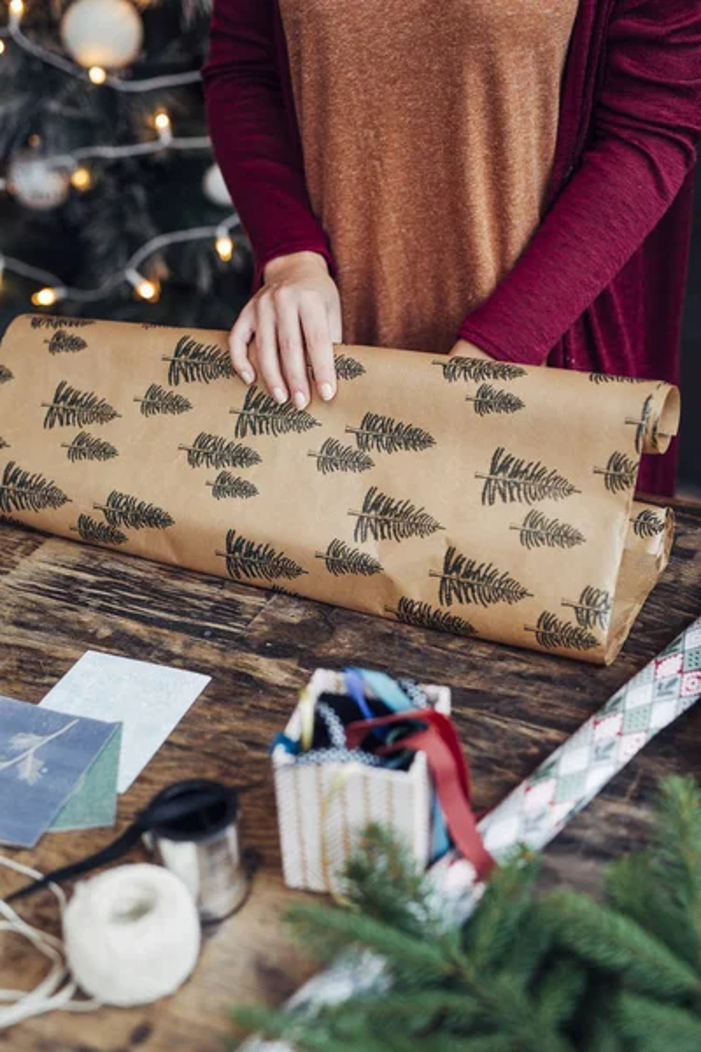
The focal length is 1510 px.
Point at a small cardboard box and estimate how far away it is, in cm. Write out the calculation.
Position in the image: (346, 800)
Edge pixels: (284, 879), (442, 688)
Apparent size = sqrt((442 - 284)**2 + (879 - 688)**2) = 248 px
Actual size ~ 14.8 cm
Depth = focal length * actual size / apparent size = 1510 * 14.8 / 248 = 90.1 cm
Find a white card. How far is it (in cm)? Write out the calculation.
Position in the image: (128, 702)
Edge pixels: (56, 684), (183, 716)
Apparent size = sqrt((183 - 56)**2 + (716 - 684)**2) = 131 px
Actual size ~ 9.3 cm
Depth = focal length * actual size / apparent size = 1510 * 9.3 / 131 = 107.2 cm
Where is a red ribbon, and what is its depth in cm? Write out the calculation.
Position in the image: (440, 772)
Edge pixels: (396, 712), (495, 865)
Apparent size = sqrt((495 - 396)**2 + (865 - 712)**2) = 182 px
Actual size ~ 10.9 cm
Depth = focal length * actual size / apparent size = 1510 * 10.9 / 182 = 90.4 cm
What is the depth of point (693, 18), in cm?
117.9
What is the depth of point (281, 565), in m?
1.164
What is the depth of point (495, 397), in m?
1.099
